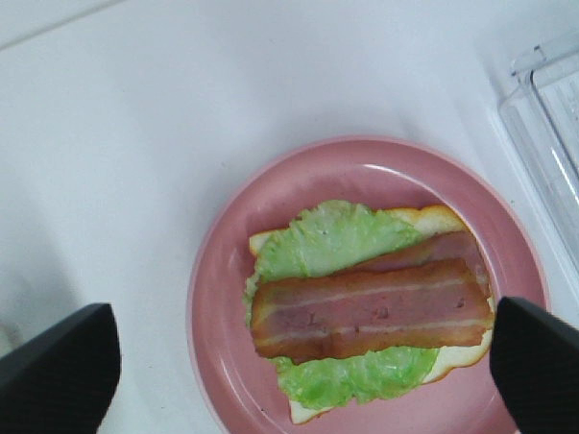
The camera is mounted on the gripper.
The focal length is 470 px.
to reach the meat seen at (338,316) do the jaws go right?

yes

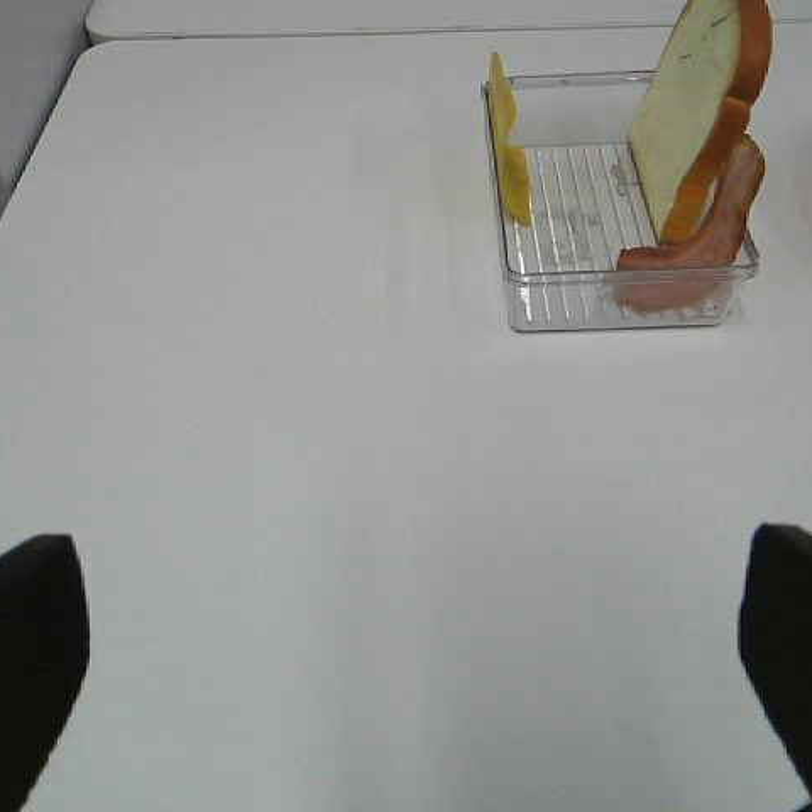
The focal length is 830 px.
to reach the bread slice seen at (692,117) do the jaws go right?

yes

